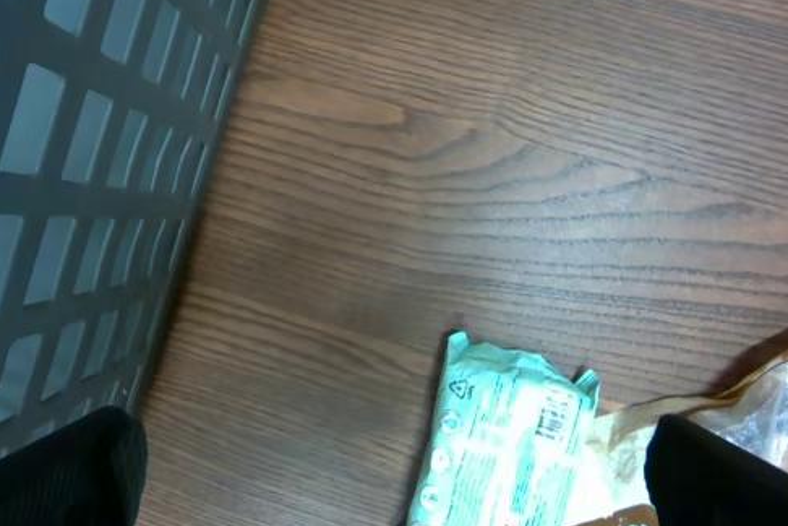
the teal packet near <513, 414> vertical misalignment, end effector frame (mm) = 112 down
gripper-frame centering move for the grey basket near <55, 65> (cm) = 8.2 left, then 5.7 up
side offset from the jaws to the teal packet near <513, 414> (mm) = 62 right
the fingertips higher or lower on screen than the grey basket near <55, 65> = lower
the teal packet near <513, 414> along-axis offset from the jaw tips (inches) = 4.9
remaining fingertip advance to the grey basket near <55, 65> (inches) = 2.6
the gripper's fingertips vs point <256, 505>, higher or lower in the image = higher
